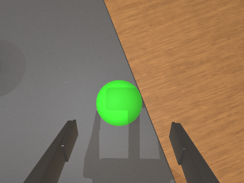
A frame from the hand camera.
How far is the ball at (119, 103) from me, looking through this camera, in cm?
16.0 cm.
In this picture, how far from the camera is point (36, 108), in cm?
21.4 cm.
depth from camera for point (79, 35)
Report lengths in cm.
23.2 cm.
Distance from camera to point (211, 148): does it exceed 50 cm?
Yes.
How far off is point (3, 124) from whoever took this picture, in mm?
210 mm.
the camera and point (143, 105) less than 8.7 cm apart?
No.
